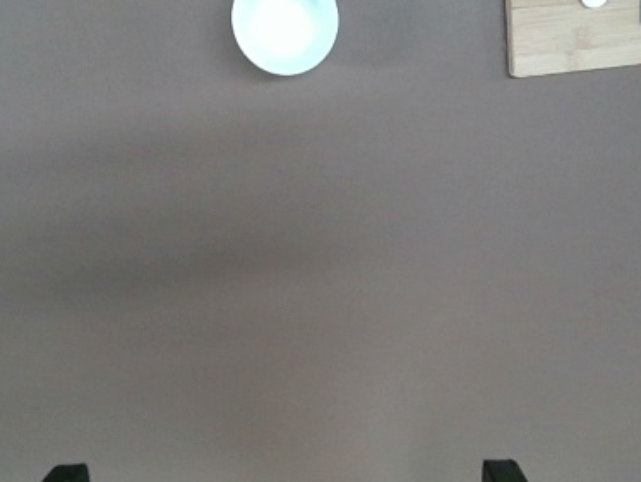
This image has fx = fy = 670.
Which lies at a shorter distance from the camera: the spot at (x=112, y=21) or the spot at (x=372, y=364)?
the spot at (x=112, y=21)
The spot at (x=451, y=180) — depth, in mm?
586 millimetres
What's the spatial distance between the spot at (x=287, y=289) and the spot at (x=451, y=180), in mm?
180 millimetres
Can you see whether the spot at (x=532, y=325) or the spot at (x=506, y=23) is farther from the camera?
the spot at (x=532, y=325)
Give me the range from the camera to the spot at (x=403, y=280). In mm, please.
616 millimetres
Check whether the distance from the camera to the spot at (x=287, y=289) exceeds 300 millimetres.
yep
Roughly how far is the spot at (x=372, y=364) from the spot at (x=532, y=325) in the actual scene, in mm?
157 millimetres
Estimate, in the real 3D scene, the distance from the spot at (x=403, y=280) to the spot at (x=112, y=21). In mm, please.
339 millimetres
